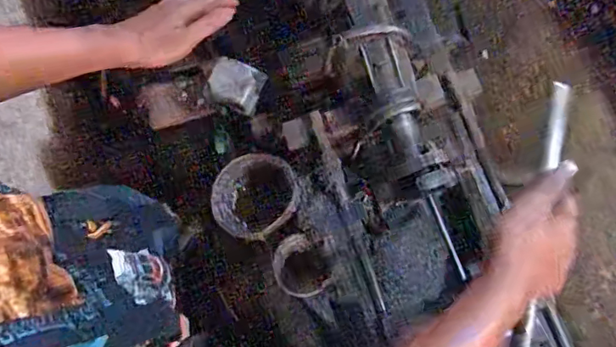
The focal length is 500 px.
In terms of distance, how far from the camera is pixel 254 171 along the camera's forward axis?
739 millimetres

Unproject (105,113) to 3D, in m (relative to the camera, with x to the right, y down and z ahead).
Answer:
(-0.293, -0.087, 0.730)

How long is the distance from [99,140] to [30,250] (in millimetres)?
439

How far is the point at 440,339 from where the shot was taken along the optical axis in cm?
36.3

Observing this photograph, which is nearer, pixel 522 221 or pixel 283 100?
pixel 522 221

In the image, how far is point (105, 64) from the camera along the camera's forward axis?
0.498 m

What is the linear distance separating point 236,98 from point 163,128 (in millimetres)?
118

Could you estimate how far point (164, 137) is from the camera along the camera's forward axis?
2.485 ft

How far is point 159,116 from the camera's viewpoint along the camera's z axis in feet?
2.464

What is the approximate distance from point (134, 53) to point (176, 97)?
0.248 meters

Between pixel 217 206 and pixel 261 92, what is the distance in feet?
0.609

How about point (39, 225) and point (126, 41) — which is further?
point (126, 41)

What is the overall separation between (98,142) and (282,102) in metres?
0.274

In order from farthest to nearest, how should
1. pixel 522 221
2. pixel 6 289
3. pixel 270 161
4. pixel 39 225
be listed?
1. pixel 270 161
2. pixel 522 221
3. pixel 39 225
4. pixel 6 289

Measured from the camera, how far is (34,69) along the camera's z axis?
1.501ft

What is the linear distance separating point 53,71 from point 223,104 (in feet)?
1.048

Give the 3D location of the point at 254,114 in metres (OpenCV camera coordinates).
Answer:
(-0.082, -0.092, 0.776)

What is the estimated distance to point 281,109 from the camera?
0.772 meters

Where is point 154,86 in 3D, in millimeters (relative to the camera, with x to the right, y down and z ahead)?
(-228, -128, 745)

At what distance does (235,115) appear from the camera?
0.773 m

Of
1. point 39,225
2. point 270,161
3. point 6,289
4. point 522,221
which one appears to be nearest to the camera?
point 6,289

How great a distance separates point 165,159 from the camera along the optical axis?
75.6cm
